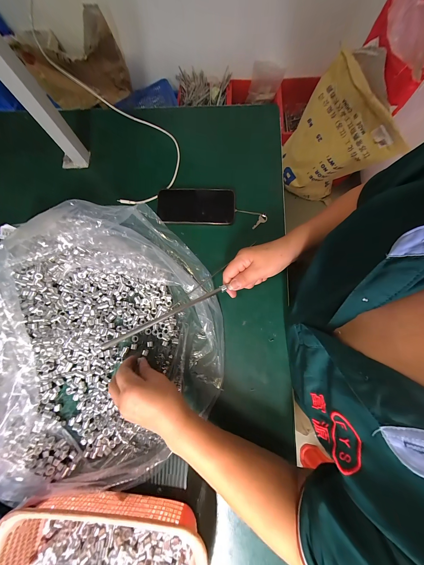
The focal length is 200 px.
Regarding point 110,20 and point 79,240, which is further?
point 110,20

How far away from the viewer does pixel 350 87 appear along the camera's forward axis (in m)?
0.74

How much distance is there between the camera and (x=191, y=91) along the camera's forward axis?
3.513 ft

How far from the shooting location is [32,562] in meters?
0.30

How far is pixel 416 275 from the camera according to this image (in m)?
0.15

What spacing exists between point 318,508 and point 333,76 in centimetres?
120.0

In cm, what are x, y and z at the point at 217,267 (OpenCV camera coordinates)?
(1.1, -3.1, 41.2)

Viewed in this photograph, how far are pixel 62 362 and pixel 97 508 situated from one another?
0.22 metres

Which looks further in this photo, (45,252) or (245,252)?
(45,252)

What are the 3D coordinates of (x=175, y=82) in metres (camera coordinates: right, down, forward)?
(-0.199, -1.087, 1.089)

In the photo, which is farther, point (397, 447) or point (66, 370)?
point (66, 370)

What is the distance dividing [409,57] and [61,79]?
144.7 cm

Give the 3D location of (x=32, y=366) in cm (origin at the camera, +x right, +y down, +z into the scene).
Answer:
(-32.2, 15.1, 35.9)

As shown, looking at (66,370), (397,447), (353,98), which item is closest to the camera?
(397,447)

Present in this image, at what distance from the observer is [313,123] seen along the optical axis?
876mm

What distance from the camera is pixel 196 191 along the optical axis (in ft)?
1.37

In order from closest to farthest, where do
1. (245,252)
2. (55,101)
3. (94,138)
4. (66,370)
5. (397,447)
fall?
(397,447)
(245,252)
(66,370)
(94,138)
(55,101)

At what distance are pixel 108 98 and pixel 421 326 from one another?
1.60m

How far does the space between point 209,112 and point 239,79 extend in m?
1.03

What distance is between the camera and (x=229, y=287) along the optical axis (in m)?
0.34

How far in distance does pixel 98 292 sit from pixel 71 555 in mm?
382

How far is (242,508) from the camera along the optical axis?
247 millimetres

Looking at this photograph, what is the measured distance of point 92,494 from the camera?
1.012ft
